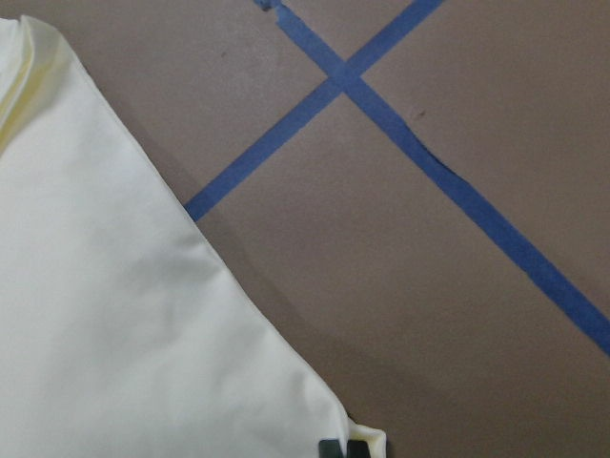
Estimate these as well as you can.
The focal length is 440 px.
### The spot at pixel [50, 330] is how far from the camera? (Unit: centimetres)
I'd estimate 19.4 centimetres.

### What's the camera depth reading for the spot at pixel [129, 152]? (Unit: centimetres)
Maybe 21.1 centimetres.

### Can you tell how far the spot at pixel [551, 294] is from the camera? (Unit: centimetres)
16.7 centimetres from the camera.

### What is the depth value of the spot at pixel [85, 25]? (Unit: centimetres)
Somewhere near 23.7 centimetres.

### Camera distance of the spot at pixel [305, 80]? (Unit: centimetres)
20.5 centimetres from the camera.

